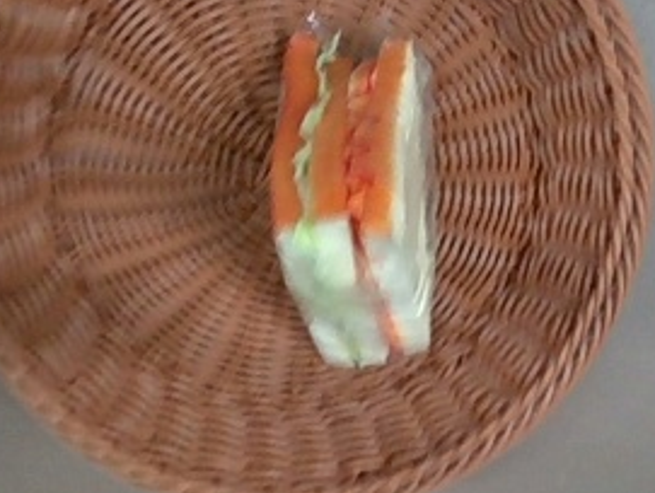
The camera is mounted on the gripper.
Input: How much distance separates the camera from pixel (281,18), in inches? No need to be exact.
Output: Depth: 16 inches.
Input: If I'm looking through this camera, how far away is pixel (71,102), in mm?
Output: The camera is 403 millimeters from pixel (71,102).
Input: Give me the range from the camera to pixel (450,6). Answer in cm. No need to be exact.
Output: That's 40 centimeters.
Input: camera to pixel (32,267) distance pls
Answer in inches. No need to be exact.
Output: Around 16 inches.
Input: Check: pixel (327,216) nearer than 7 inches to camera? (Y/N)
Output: N
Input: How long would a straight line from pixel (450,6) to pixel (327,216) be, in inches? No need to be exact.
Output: 6 inches
